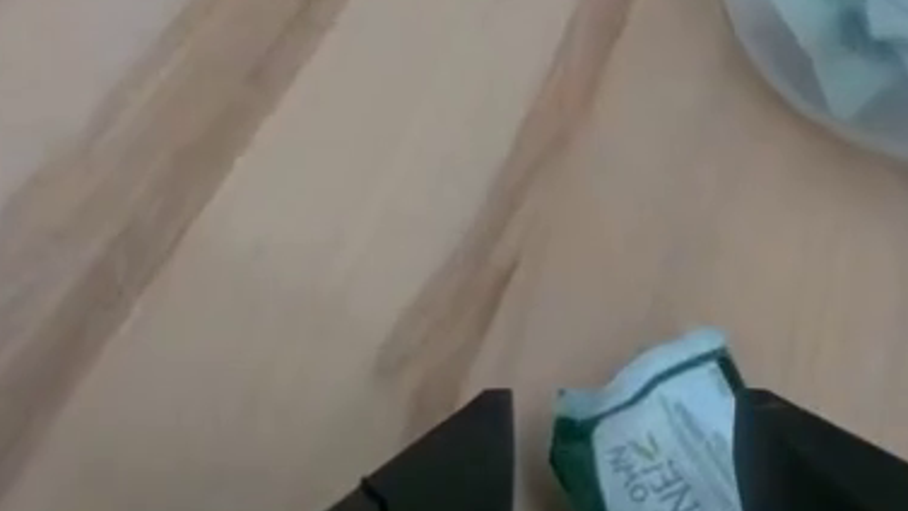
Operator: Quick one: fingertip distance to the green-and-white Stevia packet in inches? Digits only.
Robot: 0.2
